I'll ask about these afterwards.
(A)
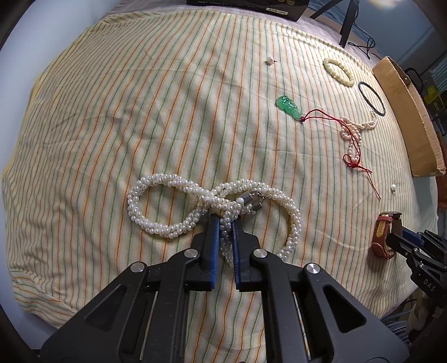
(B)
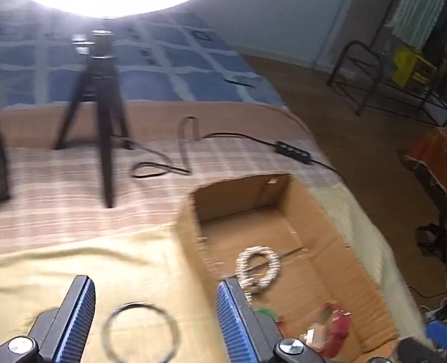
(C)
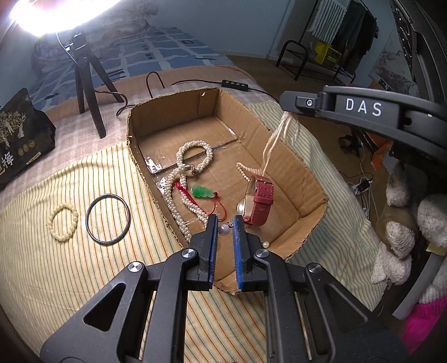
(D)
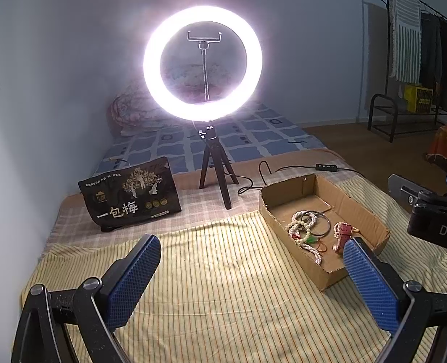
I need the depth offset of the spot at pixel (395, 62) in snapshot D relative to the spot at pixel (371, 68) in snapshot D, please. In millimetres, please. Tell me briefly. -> Around -409 millimeters, I think.
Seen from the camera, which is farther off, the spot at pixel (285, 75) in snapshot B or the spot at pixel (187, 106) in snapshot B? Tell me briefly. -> the spot at pixel (285, 75) in snapshot B
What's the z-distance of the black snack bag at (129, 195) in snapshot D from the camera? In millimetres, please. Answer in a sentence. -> The depth is 503 millimeters.
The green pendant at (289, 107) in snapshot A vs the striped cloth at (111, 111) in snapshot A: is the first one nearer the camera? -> No
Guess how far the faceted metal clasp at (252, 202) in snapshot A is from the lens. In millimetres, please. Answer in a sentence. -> The camera is 120 millimeters from the faceted metal clasp at (252, 202) in snapshot A.
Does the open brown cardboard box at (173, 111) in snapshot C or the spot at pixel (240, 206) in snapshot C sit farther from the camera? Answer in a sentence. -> The open brown cardboard box at (173, 111) in snapshot C, it's more distant.
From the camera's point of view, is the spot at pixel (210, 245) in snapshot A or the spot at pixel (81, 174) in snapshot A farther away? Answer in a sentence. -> It would be the spot at pixel (81, 174) in snapshot A.
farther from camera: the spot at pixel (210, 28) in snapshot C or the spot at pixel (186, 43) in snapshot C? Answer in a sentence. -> The spot at pixel (210, 28) in snapshot C, it's more distant.
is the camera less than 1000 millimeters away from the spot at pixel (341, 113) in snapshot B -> No
